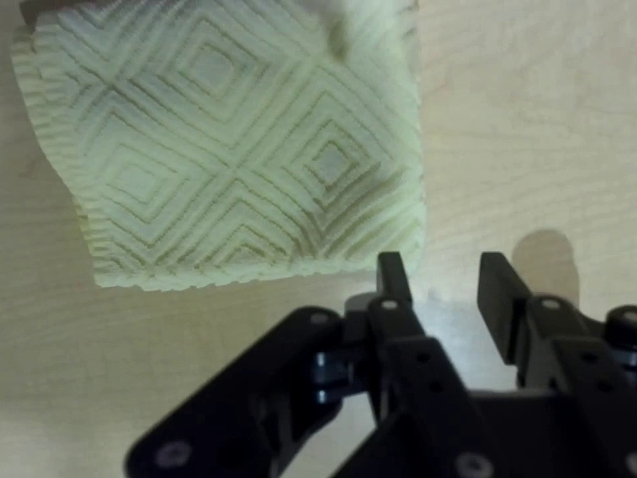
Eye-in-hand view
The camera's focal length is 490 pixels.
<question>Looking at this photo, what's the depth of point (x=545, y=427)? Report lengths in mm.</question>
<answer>84 millimeters</answer>
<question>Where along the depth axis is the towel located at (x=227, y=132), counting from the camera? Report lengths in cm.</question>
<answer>27.3 centimeters</answer>
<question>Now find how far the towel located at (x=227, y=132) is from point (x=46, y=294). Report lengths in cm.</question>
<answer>18.5 centimeters</answer>
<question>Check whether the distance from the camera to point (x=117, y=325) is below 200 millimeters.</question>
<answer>no</answer>
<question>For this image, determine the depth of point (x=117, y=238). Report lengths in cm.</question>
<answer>30.3 centimeters</answer>
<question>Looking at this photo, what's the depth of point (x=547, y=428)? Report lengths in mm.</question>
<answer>84 millimeters</answer>
